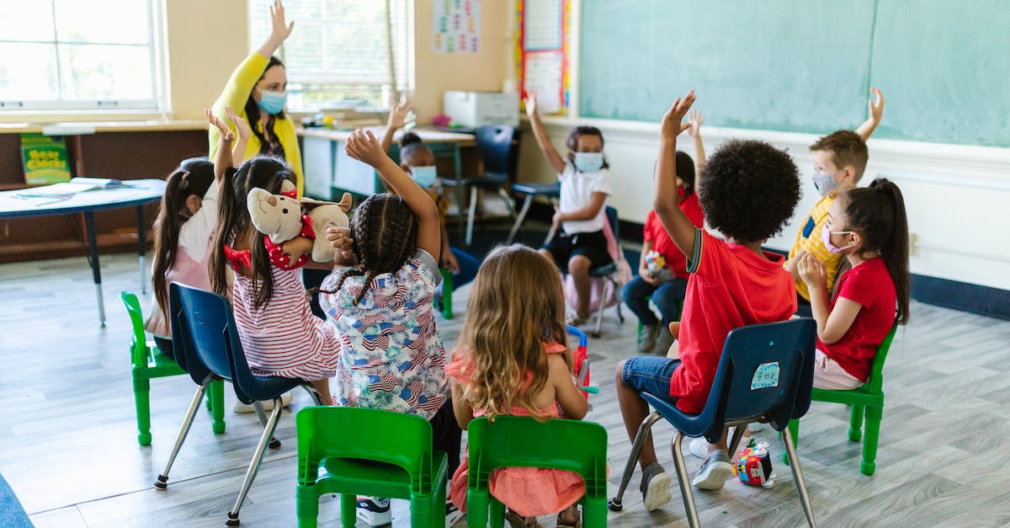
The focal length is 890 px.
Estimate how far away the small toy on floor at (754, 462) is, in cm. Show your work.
Edges: (763, 441), (762, 488)
True size: about 13.0 cm
Size in pixels = sqrt((763 - 762)^2 + (488 - 441)^2) = 47 px
Depth = focal length * true size / size in pixels = 890 * 13.0 / 47 = 246.2 cm
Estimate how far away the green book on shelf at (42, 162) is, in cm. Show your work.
Edges: (21, 159), (69, 159)
True size: about 28.7 cm
Size in pixels = 69 - 21 = 48 px
Depth = focal length * true size / size in pixels = 890 * 28.7 / 48 = 532.1 cm
